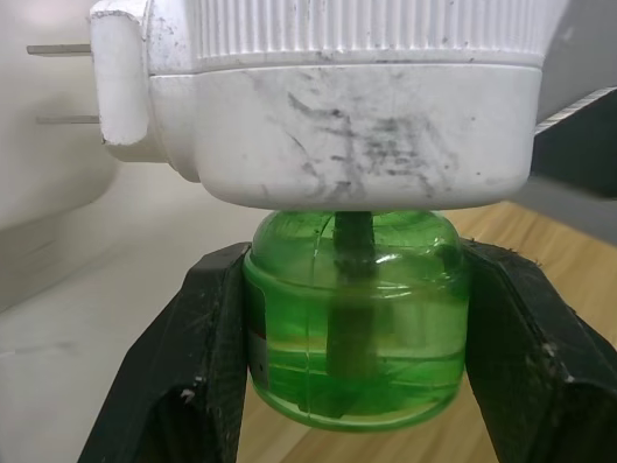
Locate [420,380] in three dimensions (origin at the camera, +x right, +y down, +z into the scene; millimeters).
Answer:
(18, 24, 75)

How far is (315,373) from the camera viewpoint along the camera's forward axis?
2.91 inches

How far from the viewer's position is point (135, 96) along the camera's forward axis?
7.1 centimetres

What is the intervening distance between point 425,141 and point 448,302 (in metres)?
0.029

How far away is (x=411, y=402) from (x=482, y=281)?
2.3 centimetres

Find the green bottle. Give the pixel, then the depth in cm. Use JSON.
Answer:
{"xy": [351, 320], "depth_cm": 7.0}

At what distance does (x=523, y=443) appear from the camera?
0.214ft

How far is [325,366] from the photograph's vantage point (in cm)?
7.3

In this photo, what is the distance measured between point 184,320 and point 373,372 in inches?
1.20

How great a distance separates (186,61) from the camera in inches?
2.46

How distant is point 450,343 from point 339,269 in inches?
0.92

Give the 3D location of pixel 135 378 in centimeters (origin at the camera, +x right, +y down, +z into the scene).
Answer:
(-2.3, 1.9, 6.1)

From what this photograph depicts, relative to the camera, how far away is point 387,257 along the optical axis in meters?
0.069

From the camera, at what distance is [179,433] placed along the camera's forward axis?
0.061m

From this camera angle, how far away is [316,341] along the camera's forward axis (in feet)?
0.238
